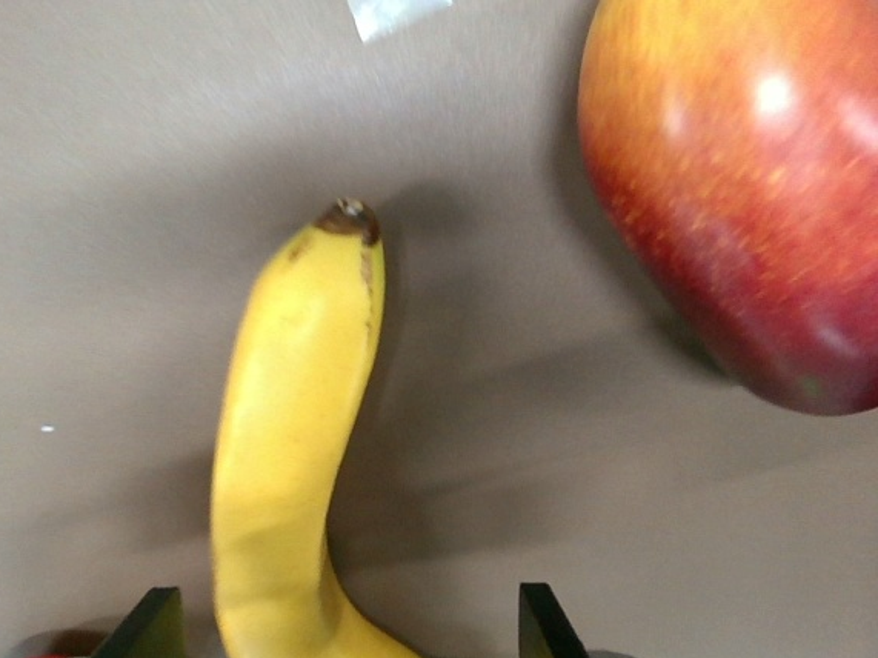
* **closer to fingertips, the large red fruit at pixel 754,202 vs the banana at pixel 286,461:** The banana
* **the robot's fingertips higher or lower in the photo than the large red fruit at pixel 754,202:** Lower
